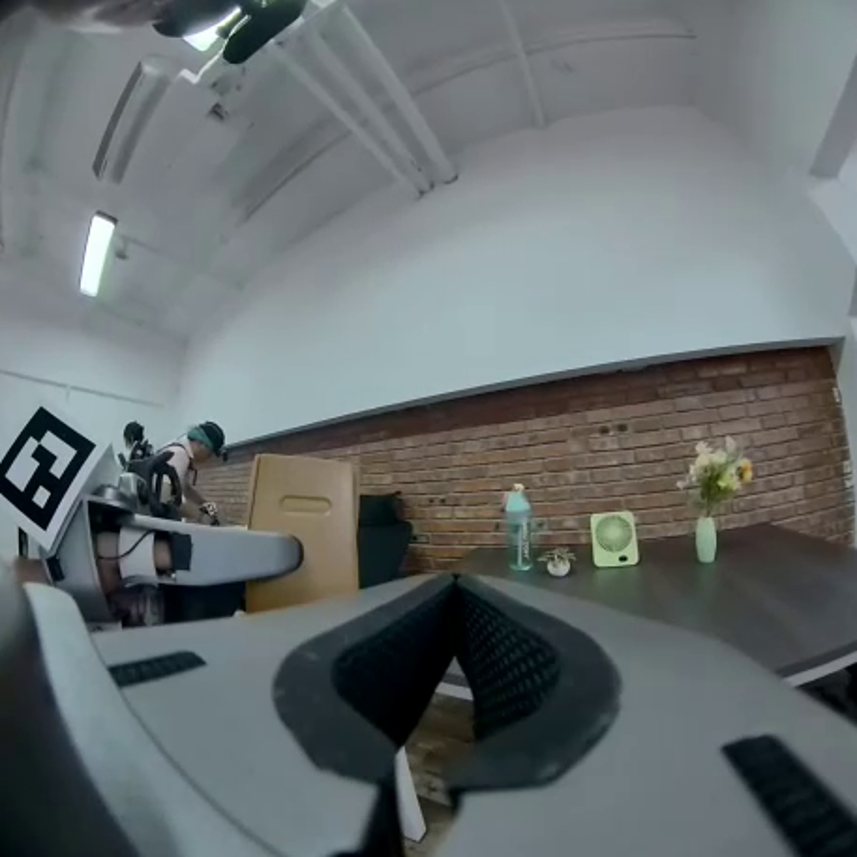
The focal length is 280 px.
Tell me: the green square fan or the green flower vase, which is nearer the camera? The green flower vase.
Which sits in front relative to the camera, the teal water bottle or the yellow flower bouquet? The yellow flower bouquet.
